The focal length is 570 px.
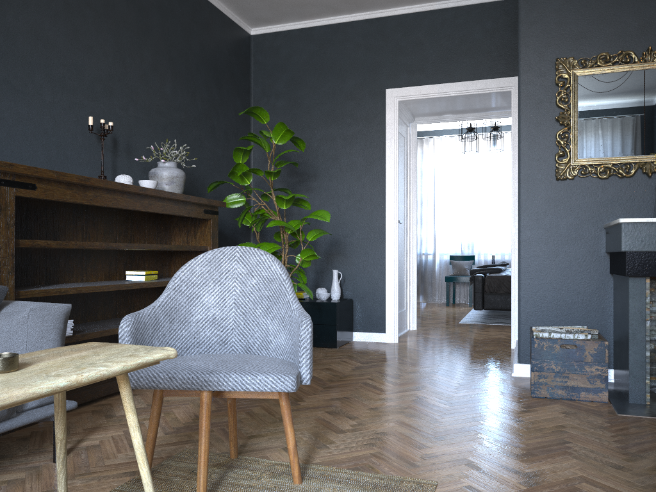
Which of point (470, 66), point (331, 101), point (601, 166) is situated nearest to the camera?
point (601, 166)

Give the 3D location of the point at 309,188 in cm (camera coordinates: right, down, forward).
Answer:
(-17, -64, 538)

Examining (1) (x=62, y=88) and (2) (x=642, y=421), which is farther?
(1) (x=62, y=88)

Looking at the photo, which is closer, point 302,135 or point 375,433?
point 375,433

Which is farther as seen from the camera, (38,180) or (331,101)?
(331,101)

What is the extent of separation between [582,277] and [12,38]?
354 cm

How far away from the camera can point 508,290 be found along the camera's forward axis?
6.55 metres

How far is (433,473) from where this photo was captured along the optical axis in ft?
6.61

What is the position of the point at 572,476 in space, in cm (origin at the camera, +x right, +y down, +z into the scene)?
(86, 78, 199)

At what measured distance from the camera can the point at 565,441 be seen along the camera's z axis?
238 centimetres

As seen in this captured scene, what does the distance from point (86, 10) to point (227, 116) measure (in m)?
1.77

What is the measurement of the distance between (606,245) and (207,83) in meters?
3.34

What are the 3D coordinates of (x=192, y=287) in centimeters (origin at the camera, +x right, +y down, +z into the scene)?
(-50, 12, 212)

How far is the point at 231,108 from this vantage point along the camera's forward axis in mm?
5210

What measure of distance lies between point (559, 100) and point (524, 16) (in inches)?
23.6

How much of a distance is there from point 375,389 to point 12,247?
201cm

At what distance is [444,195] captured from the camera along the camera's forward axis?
9.47 meters

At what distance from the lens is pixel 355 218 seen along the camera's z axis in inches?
206

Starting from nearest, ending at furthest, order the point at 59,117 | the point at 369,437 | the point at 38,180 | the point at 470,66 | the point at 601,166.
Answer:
the point at 369,437 → the point at 38,180 → the point at 59,117 → the point at 601,166 → the point at 470,66

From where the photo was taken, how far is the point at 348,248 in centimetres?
525

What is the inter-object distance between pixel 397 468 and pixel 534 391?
136 centimetres

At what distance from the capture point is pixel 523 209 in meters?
3.68

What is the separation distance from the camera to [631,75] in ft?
11.3
